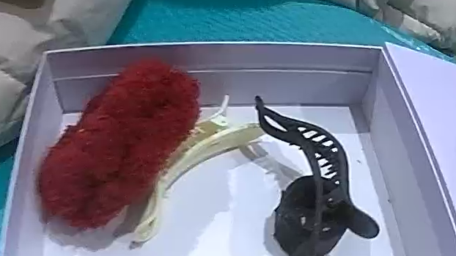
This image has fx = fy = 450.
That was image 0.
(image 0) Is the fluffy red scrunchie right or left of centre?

left

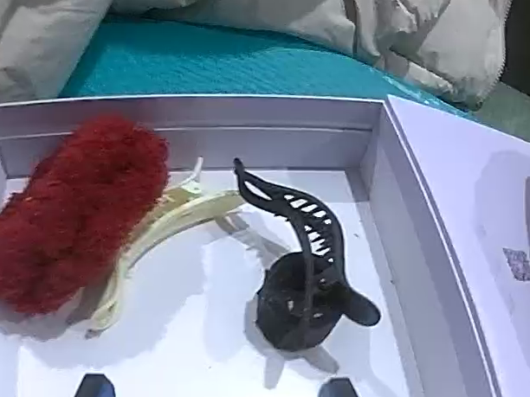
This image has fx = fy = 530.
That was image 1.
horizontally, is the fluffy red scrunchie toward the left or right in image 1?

left

